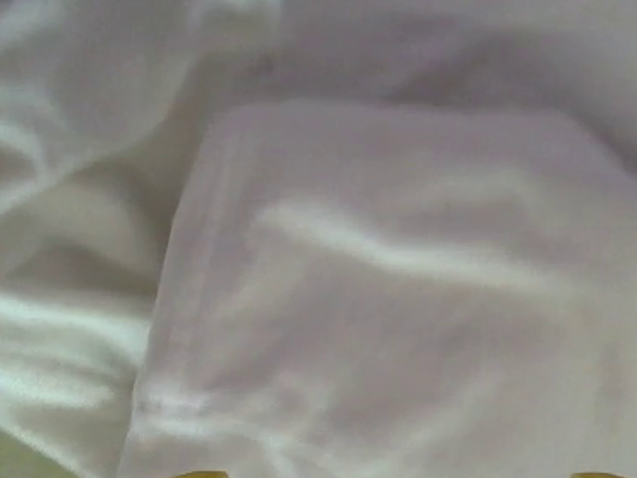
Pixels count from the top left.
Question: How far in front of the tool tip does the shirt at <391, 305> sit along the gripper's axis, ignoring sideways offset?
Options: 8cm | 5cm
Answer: 8cm

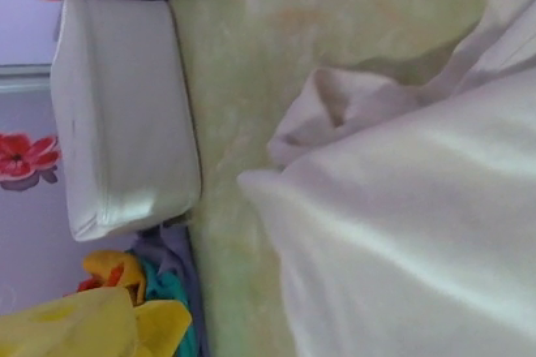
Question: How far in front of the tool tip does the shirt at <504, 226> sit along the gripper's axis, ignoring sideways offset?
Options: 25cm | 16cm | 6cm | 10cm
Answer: 6cm

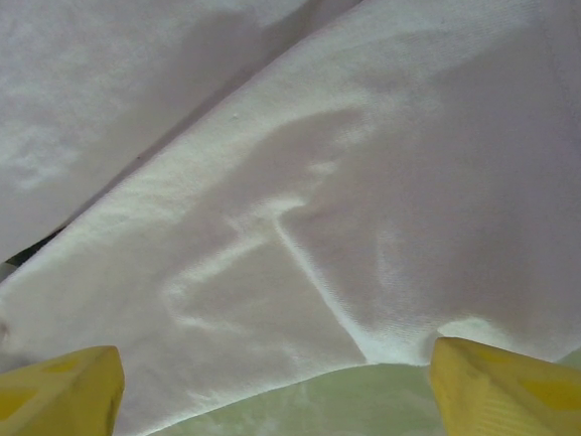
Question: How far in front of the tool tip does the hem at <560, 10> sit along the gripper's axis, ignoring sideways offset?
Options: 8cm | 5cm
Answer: 5cm

